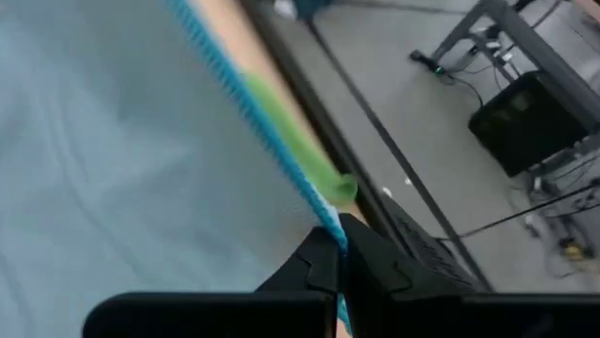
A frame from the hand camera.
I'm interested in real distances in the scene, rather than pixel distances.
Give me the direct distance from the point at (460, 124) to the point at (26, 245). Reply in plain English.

Roughly 2.37 m in a straight line.

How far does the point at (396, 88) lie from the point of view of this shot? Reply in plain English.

The point at (396, 88) sits about 2.10 m away.

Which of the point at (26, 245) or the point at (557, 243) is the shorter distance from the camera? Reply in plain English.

The point at (26, 245) is nearer.

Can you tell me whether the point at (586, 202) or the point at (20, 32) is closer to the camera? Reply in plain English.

That's the point at (20, 32).

